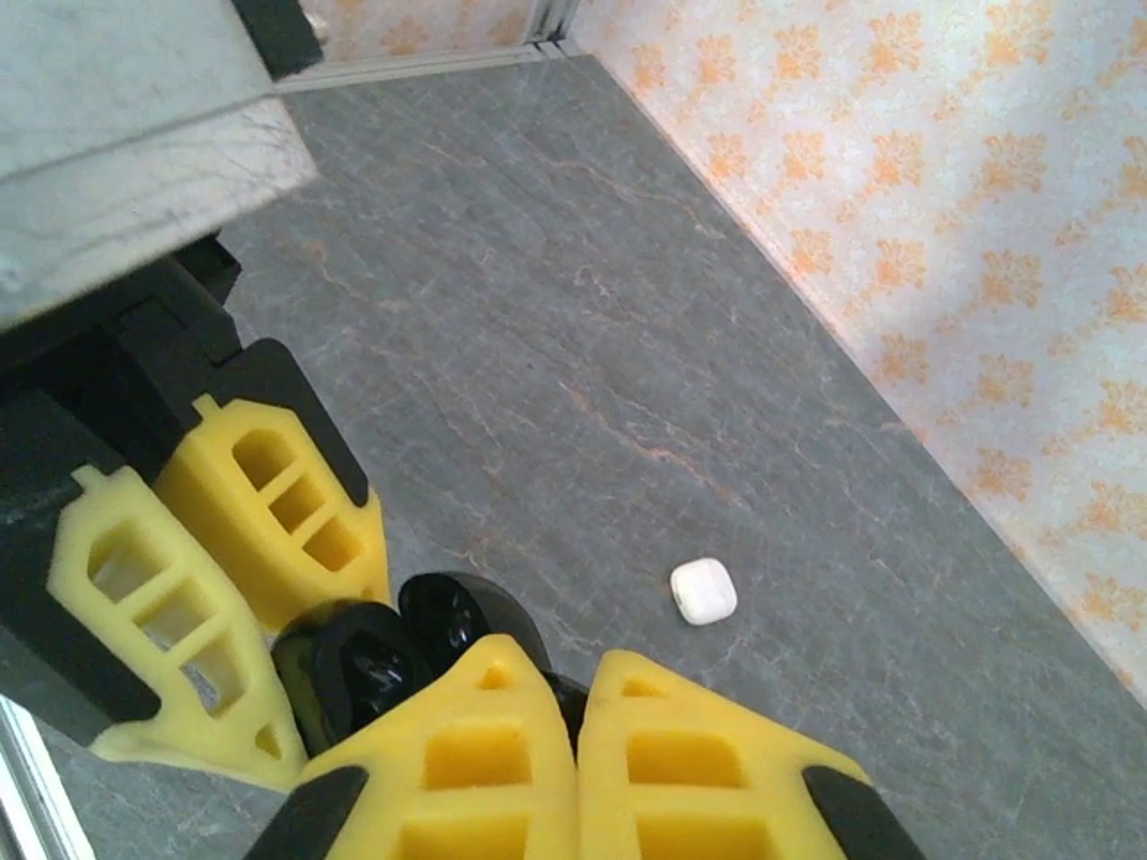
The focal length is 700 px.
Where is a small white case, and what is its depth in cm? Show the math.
Location: (703, 590)
Opposite edges: (693, 560), (713, 622)
Apparent size = √((713 − 693)² + (622 − 560)²) = 65 px
Physical size ≈ 4.5 cm
Distance = focal length × physical size / apparent size = 700 × 4.5 / 65 = 48.5 cm
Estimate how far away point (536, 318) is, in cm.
59.6
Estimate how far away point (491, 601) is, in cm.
13.0
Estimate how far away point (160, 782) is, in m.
0.357
